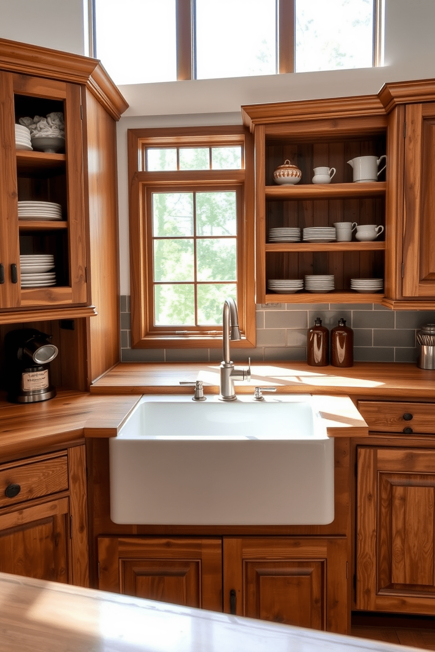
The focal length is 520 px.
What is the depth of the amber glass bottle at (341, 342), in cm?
262.3
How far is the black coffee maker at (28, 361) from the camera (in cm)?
223.6
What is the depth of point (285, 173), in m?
2.57
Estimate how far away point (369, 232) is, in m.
2.57
